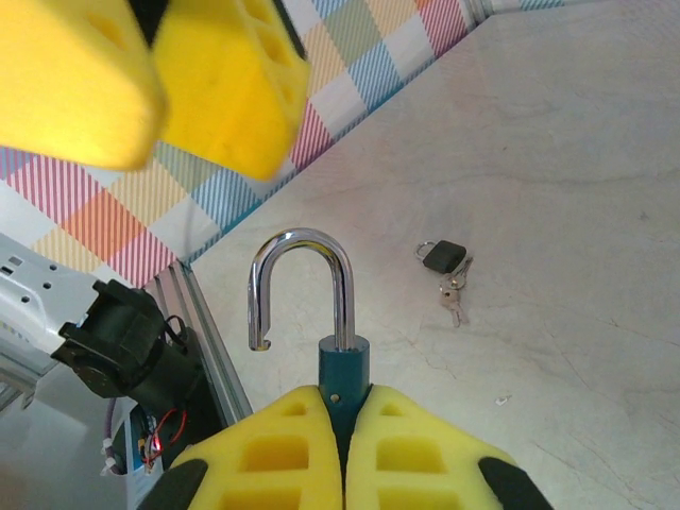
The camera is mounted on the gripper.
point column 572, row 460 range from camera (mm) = 242
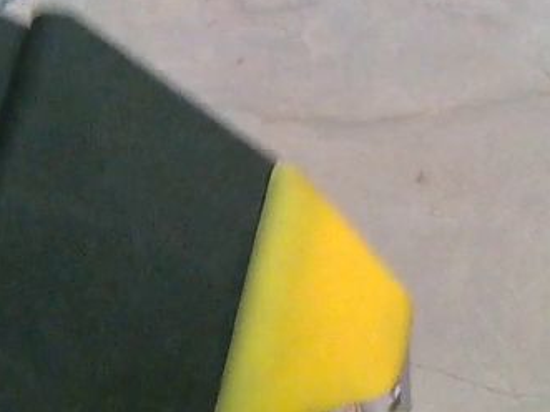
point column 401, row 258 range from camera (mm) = 317
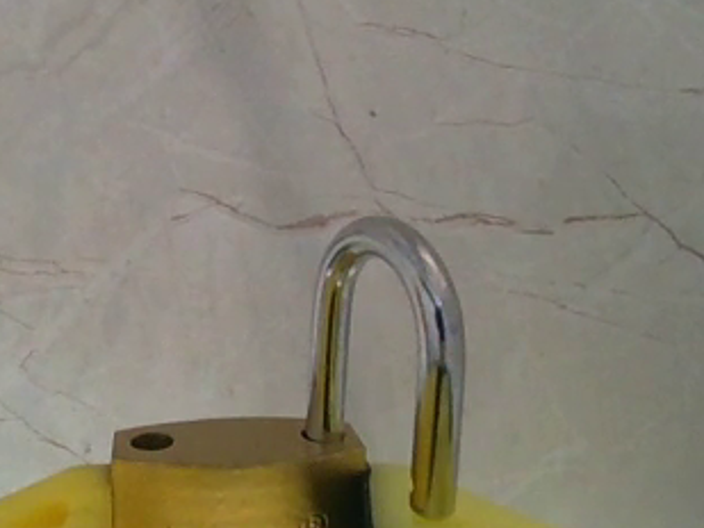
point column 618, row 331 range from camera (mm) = 128
